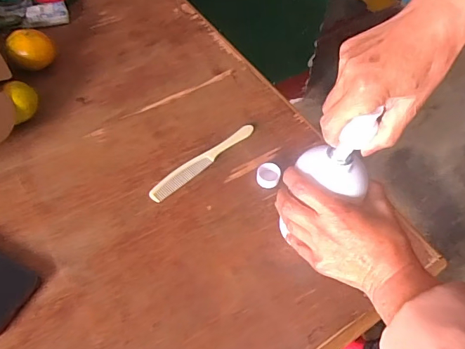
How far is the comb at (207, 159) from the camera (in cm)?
56.5
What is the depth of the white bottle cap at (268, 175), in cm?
54.9
